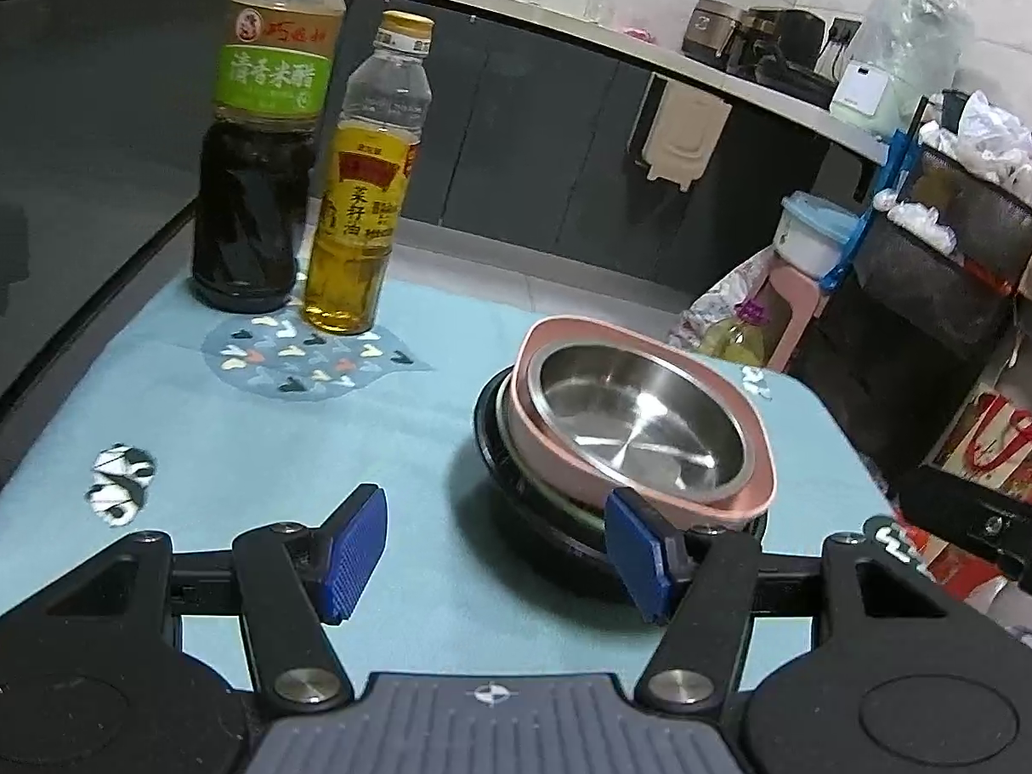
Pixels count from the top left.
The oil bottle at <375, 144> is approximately 2 inches in width.
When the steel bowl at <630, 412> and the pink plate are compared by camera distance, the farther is the steel bowl.
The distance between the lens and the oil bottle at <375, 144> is 15 inches.
